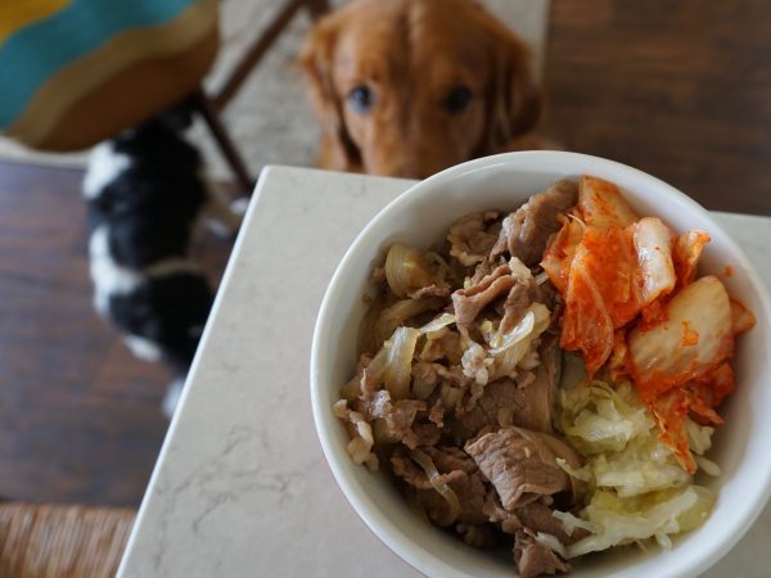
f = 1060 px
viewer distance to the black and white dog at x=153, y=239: 152.5 cm
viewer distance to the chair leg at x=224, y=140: 166.3 cm
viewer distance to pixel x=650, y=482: 82.2 cm
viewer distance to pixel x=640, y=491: 81.9 cm
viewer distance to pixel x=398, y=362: 84.5 cm
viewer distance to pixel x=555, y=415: 85.3 cm
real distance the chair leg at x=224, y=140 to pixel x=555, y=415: 96.0 cm
